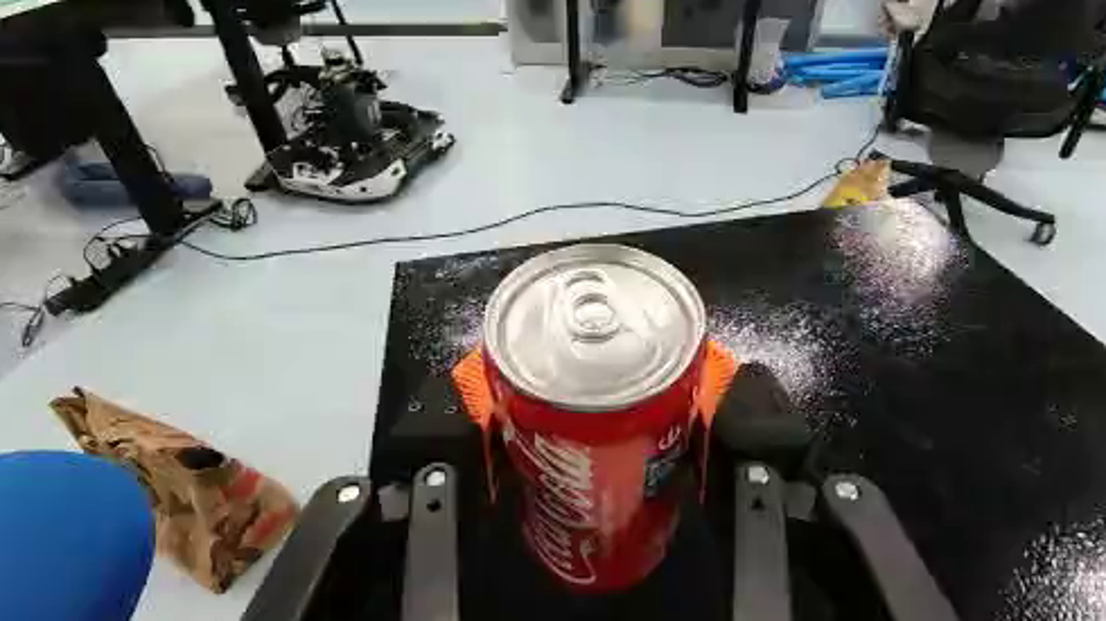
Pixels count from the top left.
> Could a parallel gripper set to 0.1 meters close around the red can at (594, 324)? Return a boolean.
true
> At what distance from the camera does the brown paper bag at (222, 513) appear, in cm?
about 88.3 centimeters
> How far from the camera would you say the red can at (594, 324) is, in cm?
about 13.9 centimeters
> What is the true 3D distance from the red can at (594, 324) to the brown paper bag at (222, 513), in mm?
about 1049 millimeters
